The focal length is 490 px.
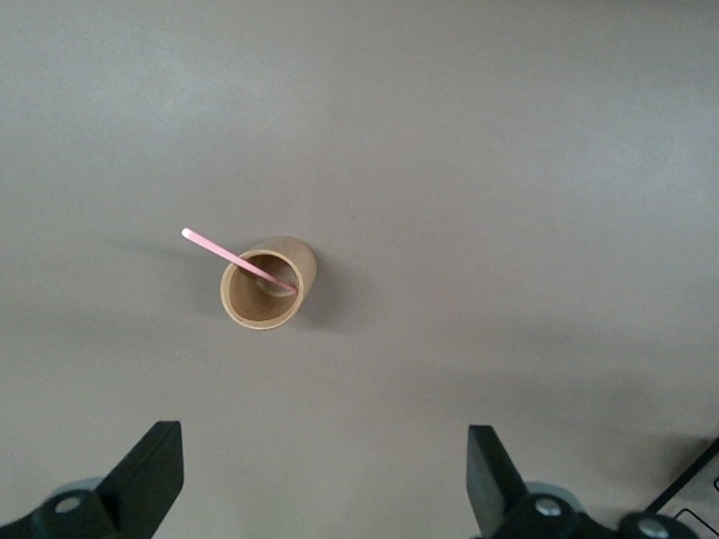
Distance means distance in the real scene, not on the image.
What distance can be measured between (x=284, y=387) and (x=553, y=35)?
1.752ft

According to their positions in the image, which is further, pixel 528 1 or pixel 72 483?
pixel 72 483

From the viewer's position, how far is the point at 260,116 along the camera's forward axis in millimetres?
569

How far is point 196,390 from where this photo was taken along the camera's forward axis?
2.091 ft

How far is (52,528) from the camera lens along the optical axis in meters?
0.099

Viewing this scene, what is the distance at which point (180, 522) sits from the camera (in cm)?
67.6

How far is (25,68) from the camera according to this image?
565 mm

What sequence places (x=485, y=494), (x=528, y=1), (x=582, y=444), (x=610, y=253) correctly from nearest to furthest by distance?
(x=485, y=494) → (x=528, y=1) → (x=610, y=253) → (x=582, y=444)

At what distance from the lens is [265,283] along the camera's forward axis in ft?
1.882

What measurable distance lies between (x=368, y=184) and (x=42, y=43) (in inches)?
16.41

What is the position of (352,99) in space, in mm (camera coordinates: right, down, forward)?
(-8, -198, 563)

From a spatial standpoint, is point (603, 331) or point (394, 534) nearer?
point (603, 331)

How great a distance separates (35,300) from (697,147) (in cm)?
83.4

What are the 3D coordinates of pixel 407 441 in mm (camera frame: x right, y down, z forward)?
(64, 227, 644)

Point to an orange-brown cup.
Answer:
[264, 287]

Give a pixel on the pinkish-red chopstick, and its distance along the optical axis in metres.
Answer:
(239,260), 0.456 metres

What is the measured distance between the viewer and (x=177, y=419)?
2.119 ft

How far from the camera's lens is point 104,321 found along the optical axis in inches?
24.51

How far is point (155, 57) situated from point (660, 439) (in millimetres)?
791
